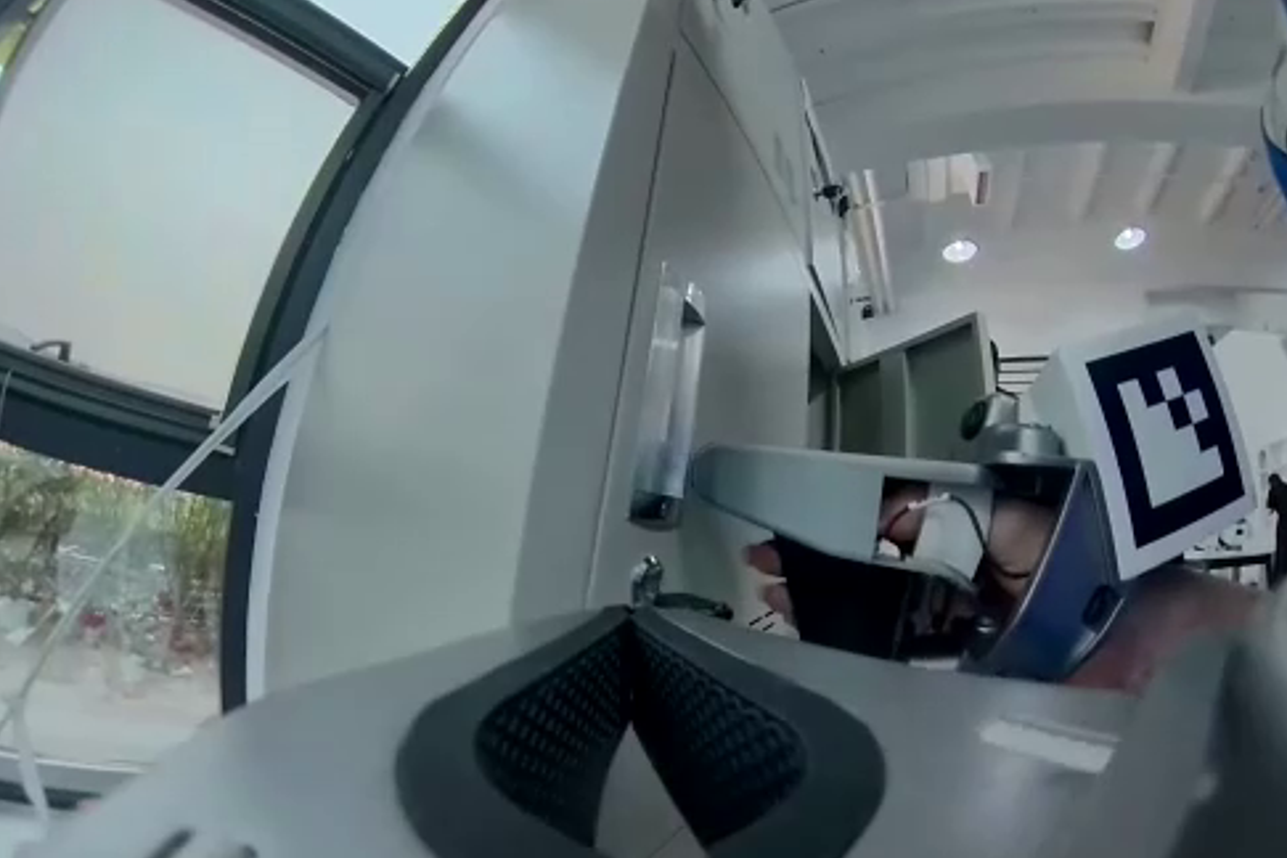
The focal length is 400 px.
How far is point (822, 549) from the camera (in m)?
0.12
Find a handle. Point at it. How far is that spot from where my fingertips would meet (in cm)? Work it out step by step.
Where the fingertips would meet: pixel (657, 600), depth ~ 11.0 cm
Handle: pixel (679, 313), depth ~ 17.4 cm
Ahead = object depth - fingertip depth = 17.4 - 11.0 = 6.4 cm
Right of the fingertips ~ 1.4 cm
Down from the fingertips ~ -9.9 cm
Distance = sqrt(ahead**2 + right**2 + down**2) = sqrt(6.4**2 + 1.4**2 + (-9.9)**2) = 11.9 cm
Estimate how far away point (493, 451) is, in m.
0.12
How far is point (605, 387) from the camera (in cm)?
13.6
